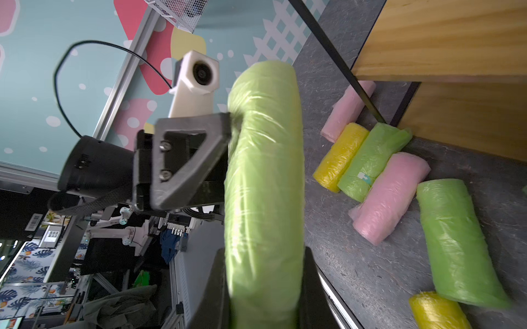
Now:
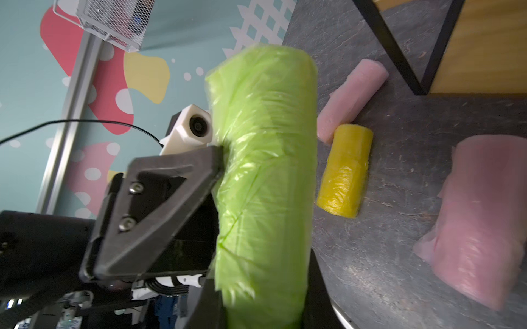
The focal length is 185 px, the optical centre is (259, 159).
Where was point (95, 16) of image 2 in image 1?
out of view
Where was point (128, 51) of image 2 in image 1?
[178, 27]
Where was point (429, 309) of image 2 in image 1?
[359, 252]
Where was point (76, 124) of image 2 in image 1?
[129, 80]
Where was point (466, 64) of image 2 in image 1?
[426, 99]
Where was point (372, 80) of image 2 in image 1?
hidden
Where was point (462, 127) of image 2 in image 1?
[411, 142]
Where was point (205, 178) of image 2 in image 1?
moved
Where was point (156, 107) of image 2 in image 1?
hidden
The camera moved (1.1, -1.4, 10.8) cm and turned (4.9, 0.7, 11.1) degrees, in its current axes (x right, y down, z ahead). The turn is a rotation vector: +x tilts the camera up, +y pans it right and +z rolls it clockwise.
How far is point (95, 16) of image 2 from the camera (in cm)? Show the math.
Same point in image 1: out of view, so can't triangulate
Depth ≈ 32.5 cm
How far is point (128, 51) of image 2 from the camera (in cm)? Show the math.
Same point in image 1: (178, 27)
Lens distortion: small, but non-square pixels can throw off triangulation
Depth ≈ 41.6 cm
